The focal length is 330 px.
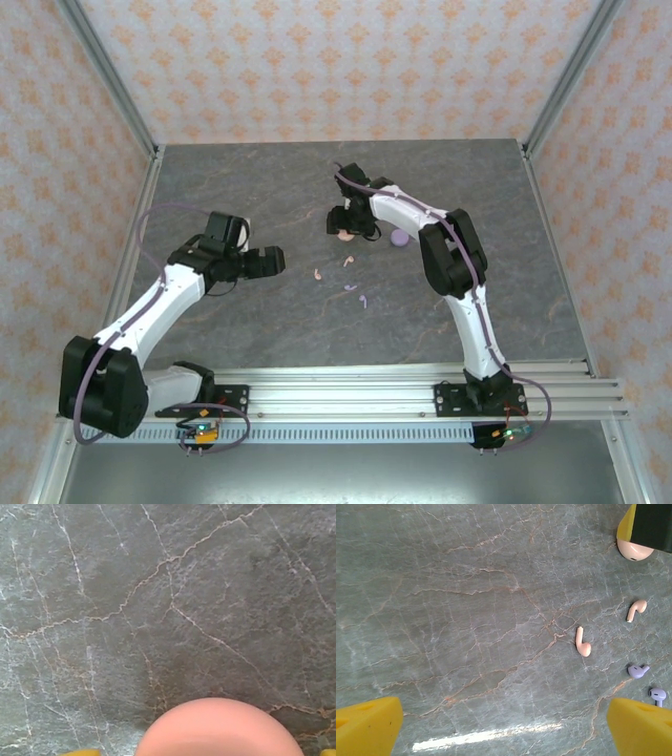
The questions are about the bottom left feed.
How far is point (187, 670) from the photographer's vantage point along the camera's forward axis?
9.7cm

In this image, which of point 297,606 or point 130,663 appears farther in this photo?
point 130,663

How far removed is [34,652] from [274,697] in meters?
0.081

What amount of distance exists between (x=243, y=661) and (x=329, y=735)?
0.103 ft

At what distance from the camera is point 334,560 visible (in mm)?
78

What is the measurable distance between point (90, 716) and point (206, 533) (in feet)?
0.231

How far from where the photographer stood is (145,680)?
4.06 inches

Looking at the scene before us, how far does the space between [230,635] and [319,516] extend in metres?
0.038

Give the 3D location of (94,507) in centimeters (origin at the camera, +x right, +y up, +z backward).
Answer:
(-2.1, 3.6, -10.0)

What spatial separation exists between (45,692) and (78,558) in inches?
1.90

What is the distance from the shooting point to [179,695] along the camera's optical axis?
10.0 centimetres

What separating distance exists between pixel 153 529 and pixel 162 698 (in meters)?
0.050

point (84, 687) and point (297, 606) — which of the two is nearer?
point (297, 606)

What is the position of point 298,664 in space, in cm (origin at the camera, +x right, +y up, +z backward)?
(3.5, -0.9, -8.5)

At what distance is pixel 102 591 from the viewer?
104 millimetres

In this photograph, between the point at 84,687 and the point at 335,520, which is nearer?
the point at 335,520

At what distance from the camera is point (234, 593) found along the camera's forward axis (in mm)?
89

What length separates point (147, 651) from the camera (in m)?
0.101

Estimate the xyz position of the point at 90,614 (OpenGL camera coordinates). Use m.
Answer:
(-0.024, 0.005, -0.107)

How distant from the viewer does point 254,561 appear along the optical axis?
8.5 centimetres

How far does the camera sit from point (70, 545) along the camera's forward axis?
105 mm
